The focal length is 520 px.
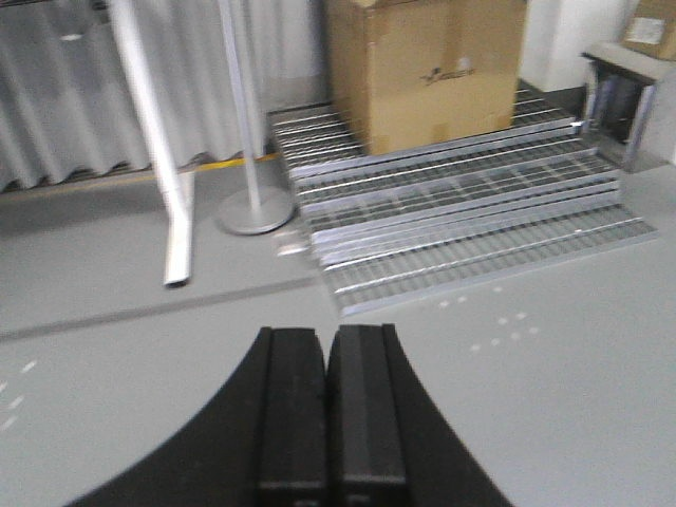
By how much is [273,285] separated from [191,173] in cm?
77.3

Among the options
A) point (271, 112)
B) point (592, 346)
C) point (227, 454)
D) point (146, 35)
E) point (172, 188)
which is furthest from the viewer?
point (271, 112)

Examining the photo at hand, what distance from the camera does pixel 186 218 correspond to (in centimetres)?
174.5

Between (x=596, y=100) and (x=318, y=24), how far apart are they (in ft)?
3.50

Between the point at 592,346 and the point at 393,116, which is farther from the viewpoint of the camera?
the point at 393,116

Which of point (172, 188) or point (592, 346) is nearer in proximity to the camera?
point (592, 346)

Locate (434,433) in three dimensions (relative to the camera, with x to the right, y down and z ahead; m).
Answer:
(0.019, 0.037, 0.093)

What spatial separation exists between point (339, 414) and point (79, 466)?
1.20 metres

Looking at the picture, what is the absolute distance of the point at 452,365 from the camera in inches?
48.09

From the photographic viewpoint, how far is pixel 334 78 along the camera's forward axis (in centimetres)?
187.9

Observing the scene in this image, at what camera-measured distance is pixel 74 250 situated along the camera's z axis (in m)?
1.72

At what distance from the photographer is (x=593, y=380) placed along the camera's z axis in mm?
1158

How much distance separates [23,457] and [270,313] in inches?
24.89

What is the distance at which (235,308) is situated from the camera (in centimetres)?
143.6

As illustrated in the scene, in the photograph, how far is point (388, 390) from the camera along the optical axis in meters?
0.11

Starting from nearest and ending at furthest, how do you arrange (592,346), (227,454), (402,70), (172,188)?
(227,454)
(592,346)
(402,70)
(172,188)

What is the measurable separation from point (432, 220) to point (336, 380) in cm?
145.5

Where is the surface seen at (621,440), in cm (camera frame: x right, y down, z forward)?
(58.6, 42.2, 103.9)

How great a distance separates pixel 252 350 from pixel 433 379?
1.15m

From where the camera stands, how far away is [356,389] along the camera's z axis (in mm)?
106

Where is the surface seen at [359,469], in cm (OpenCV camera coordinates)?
(0.5, 3.9, 8.5)

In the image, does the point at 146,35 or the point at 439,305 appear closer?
the point at 439,305

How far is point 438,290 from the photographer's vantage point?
1423mm
